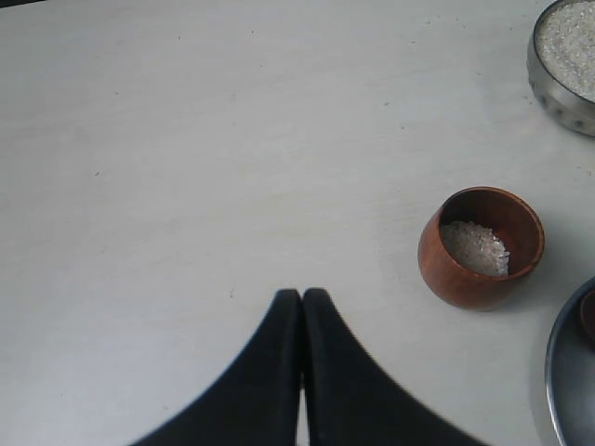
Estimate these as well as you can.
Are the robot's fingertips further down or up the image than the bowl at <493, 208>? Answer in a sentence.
In the image, the robot's fingertips appear further down.
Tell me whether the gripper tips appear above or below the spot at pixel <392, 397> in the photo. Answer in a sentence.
In the photo, the gripper tips are above the spot at pixel <392, 397>.
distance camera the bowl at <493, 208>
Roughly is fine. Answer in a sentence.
Seen from the camera, the bowl at <493, 208> lies at a depth of 33 centimetres.
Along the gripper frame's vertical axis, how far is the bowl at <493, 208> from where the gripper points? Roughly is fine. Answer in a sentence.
The up/down move of the end effector in its own frame that lines it up with the bowl at <493, 208> is 5 centimetres down.
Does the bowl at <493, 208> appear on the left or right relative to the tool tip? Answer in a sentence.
With the gripper as reference, the bowl at <493, 208> sits to the right.
